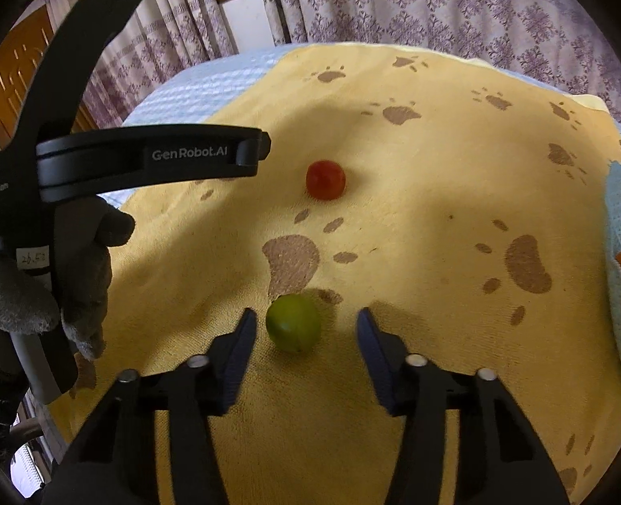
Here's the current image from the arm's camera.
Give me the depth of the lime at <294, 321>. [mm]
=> 112
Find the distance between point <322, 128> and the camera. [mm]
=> 214
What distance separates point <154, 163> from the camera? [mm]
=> 63
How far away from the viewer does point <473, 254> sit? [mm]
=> 127
